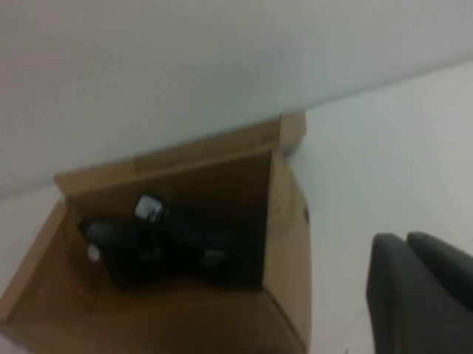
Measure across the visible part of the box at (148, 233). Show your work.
True span ≈ 33.5 cm
Opposite edges: (39, 233), (309, 233)
Span in the image = 309 - 39 = 270 px
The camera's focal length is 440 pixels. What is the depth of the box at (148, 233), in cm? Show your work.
Depth = focal length × true span / span in the image = 440 × 33.5 / 270 = 54.6 cm
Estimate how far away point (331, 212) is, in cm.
56.1
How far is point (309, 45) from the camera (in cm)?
69.2
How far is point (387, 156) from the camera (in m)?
0.593
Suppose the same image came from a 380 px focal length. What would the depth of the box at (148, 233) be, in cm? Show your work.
Depth = focal length × true span / span in the image = 380 × 33.5 / 270 = 47.1 cm
